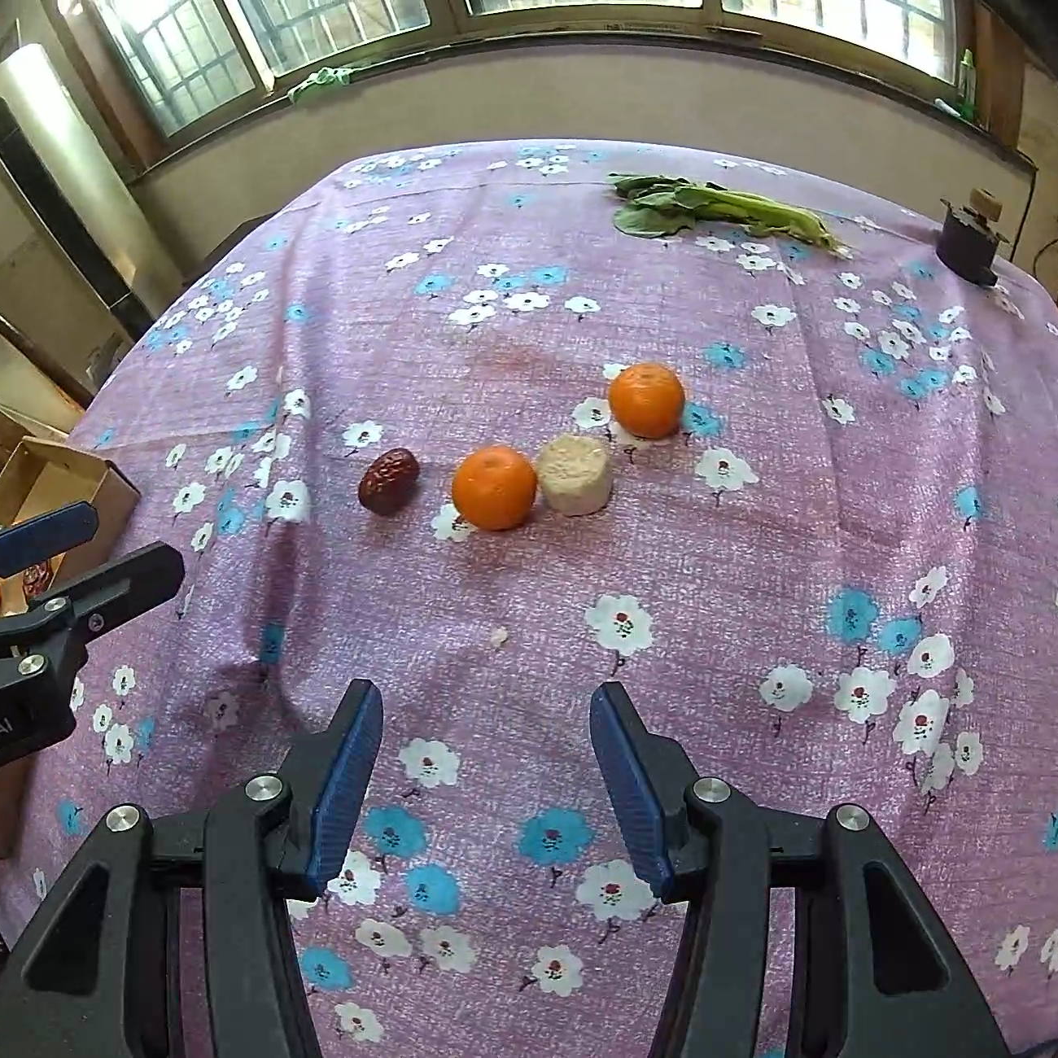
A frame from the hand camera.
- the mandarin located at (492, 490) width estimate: 33 millimeters.
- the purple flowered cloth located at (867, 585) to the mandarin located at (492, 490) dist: 162 millimeters.
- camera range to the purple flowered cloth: 161 millimeters.
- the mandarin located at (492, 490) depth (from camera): 190 millimeters.
